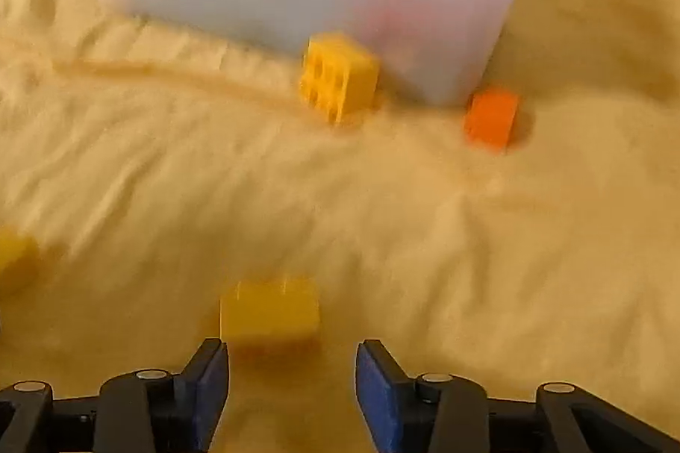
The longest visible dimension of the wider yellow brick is 1.2 inches.
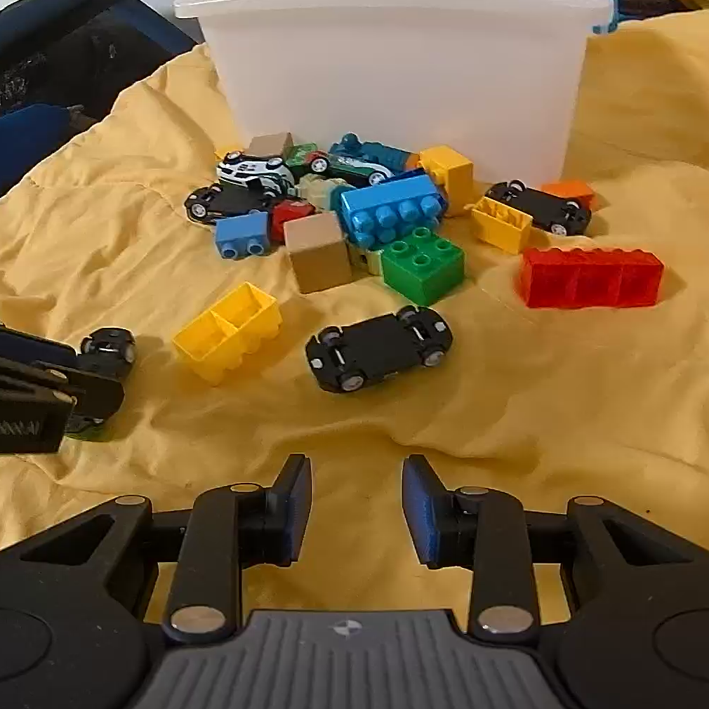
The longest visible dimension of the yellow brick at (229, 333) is 2.1 inches.
